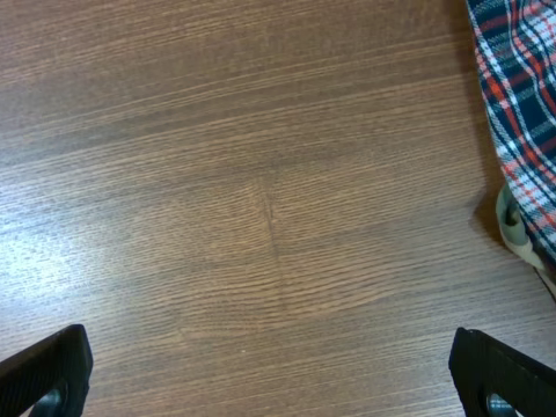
Q: Can you tell how far pixel <187, 278> is from the camera (cm)? Just the number.
A: 25.6
Q: Looking at this photo, is pixel <284, 374> farther from the camera than pixel <468, 341>? Write 1 for yes and 0 for no.
A: 1
Q: In this picture, how far from the camera is pixel <371, 99> (cm)? Just the number.
A: 25.5
Q: Find the real distance, not the image one, between pixel <536, 190> and pixel <371, 99>. Give it in cm. Just the number.
A: 12.0
Q: Estimate the true distance between pixel <468, 341> and pixel <539, 152>. Give it in cm. Just the number.
A: 20.6
Q: Please report the distance between the lens and pixel <536, 190>. Give it in cm. Just the number.
A: 23.3
